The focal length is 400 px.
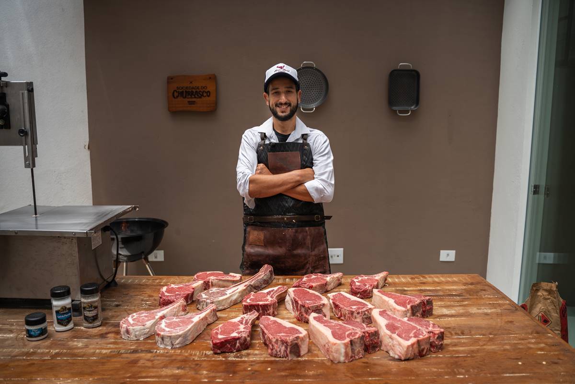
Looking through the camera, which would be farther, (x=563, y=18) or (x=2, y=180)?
(x=2, y=180)

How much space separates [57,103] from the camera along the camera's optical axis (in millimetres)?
3865

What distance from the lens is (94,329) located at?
179 centimetres

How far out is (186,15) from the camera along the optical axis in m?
3.84

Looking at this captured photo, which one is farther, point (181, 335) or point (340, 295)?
point (340, 295)

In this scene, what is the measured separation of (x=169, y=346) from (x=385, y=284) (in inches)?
49.0

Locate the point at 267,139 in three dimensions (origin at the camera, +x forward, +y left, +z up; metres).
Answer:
(2.79, 0.14, 0.37)

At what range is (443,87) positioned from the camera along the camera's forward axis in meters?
3.94

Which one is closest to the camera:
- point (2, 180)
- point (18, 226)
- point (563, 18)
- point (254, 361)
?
point (254, 361)

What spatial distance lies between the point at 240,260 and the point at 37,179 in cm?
217

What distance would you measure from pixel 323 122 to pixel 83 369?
9.93 ft

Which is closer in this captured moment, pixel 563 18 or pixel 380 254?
pixel 563 18

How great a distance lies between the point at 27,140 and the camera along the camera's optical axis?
200 centimetres

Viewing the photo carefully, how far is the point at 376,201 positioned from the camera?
4.07 metres

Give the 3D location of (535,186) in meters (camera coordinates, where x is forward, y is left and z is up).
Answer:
(3.42, -2.15, 0.04)

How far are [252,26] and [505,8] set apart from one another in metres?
2.44

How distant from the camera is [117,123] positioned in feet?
13.1

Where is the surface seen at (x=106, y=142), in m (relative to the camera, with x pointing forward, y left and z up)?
(4.01, 1.84, 0.50)

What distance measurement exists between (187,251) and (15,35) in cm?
260

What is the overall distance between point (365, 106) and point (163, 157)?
6.89ft

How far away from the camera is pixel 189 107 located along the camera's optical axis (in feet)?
12.7

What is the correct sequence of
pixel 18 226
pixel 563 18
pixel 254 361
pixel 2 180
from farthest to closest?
pixel 2 180, pixel 563 18, pixel 18 226, pixel 254 361

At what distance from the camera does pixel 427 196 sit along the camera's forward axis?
4066 millimetres
